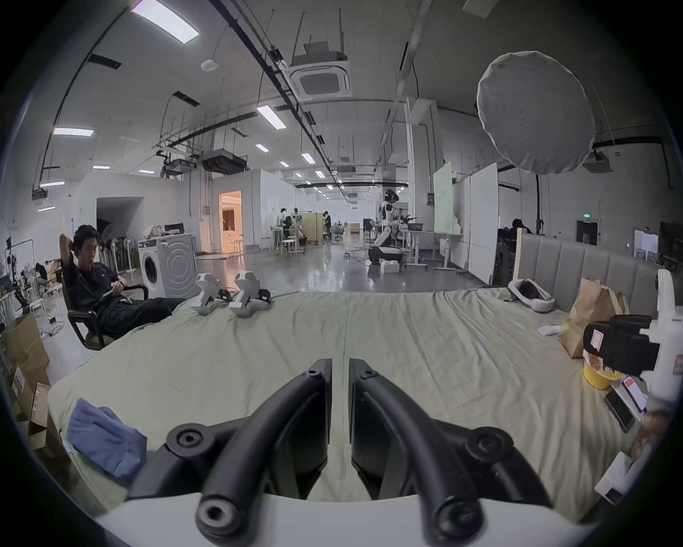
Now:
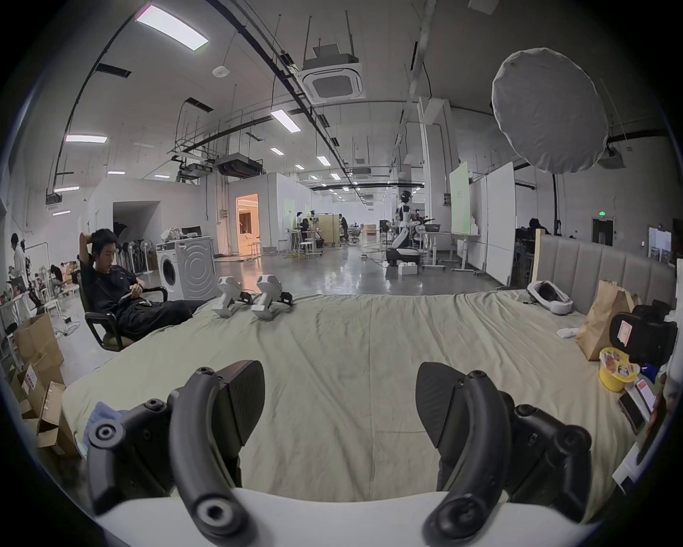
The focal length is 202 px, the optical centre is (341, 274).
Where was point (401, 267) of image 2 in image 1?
[383, 265]
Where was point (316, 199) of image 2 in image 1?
[300, 197]
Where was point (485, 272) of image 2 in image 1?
[468, 270]
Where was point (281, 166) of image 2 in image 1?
[266, 163]
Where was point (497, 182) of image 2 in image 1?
[481, 182]
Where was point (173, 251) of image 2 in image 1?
[154, 249]
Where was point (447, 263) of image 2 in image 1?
[430, 261]
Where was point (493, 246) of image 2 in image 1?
[475, 246]
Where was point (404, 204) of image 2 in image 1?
[388, 203]
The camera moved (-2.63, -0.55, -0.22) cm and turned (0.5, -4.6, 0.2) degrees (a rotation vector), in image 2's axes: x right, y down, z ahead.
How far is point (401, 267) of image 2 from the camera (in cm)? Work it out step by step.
Same point in image 1: (383, 265)
Lens distortion: small
With the camera's turn undone = (383, 265) rotated by (-0.5, 4.6, -0.2) degrees = (400, 266)
Disparity in x = 400 - 401 = -1 px, too small to triangulate
Depth by eye: about 340.1 cm
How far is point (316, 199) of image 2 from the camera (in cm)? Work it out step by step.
Same point in image 1: (300, 197)
Lens distortion: small
With the camera's turn undone = (300, 197) rotated by (-0.5, 4.6, -0.2) degrees = (316, 200)
Disparity in y = 200 - 199 = 1 px, too small to triangulate
Depth by eye: about 713.1 cm
